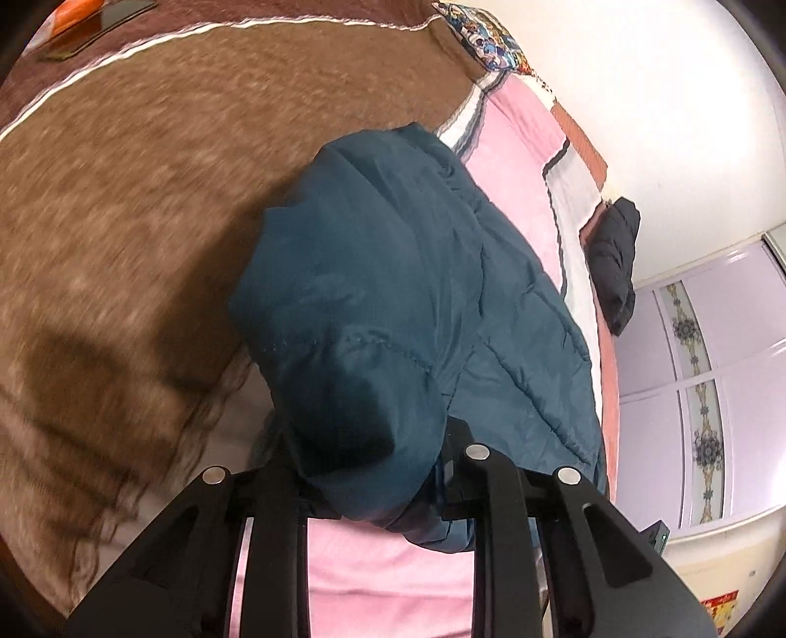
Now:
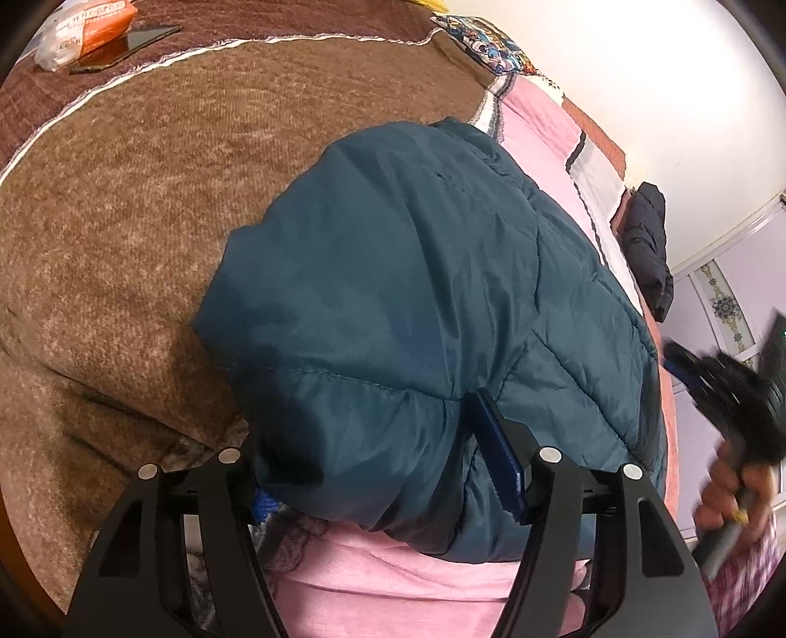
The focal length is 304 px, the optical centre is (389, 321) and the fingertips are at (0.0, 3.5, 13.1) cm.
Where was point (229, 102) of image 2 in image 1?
[179, 111]
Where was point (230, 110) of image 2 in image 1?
[178, 121]
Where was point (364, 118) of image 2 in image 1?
[322, 126]
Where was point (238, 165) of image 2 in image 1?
[177, 194]
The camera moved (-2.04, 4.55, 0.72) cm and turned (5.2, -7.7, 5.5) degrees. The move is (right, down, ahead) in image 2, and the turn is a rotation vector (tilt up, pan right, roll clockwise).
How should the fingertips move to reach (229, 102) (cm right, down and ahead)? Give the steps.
Same point in image 1: (179, 111)
Lens distortion: too large to triangulate
Estimated depth: about 16.4 cm
Right of the camera: about -12.4 cm
Down from the camera: about -17.0 cm
From the fingertips = (right, down, depth) - fingertips = (-12.4, -17.0, 16.4) - (0.0, 3.5, 13.1) = (-12.4, -20.5, 3.3) cm
Between the fingers? no
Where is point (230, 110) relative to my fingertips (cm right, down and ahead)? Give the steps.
Same point in image 1: (178, 121)
Lens distortion: too large to triangulate
Estimated depth: about 16.2 cm
Right of the camera: about -12.0 cm
Down from the camera: about -15.8 cm
From the fingertips = (right, down, depth) - fingertips = (-12.0, -15.8, 16.2) - (0.0, 3.5, 13.1) = (-12.0, -19.3, 3.1) cm
Between the fingers? no
